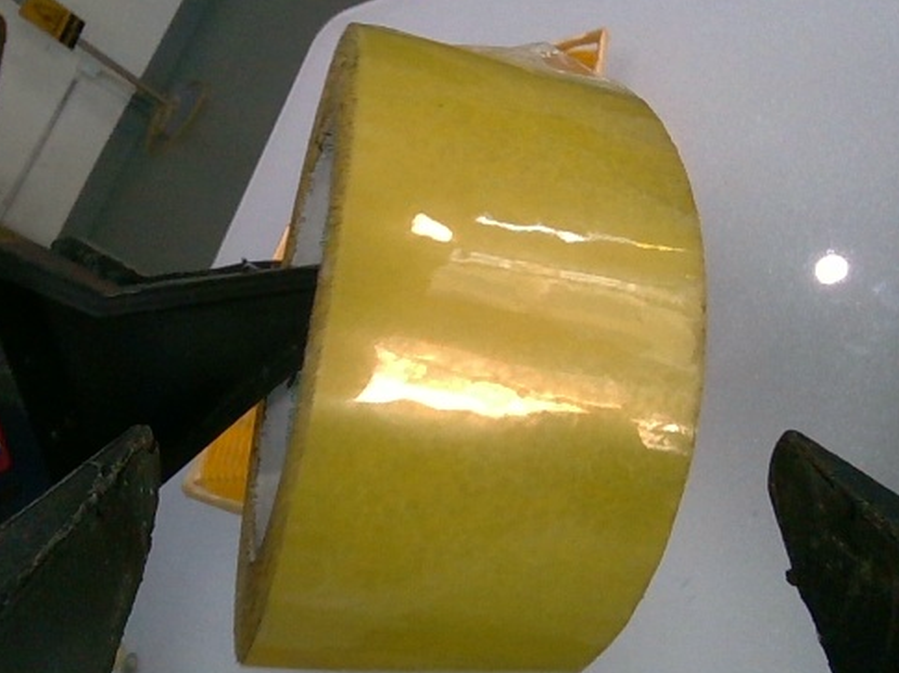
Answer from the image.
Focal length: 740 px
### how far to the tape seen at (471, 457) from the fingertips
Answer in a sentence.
The distance from the fingertips to the tape seen at (471, 457) is 1.7 centimeters.

